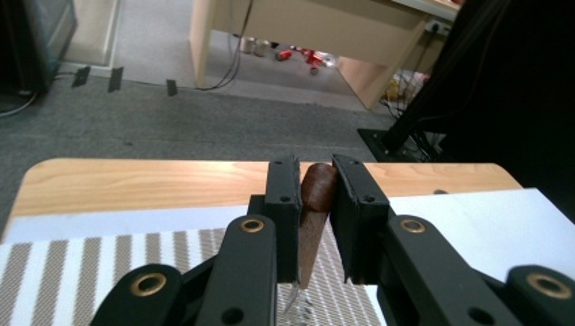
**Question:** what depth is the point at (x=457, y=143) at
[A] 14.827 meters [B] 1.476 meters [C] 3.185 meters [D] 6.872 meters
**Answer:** B

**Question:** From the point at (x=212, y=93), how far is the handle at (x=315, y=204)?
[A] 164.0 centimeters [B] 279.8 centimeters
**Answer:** A

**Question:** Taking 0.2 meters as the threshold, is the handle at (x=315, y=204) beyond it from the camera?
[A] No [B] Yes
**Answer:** A

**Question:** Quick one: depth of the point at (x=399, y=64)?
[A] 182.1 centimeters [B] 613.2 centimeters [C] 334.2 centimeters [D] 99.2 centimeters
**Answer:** A

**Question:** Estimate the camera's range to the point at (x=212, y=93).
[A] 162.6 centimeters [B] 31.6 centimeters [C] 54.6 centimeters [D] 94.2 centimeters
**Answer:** A

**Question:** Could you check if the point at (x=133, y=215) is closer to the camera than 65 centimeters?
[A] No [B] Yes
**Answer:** B

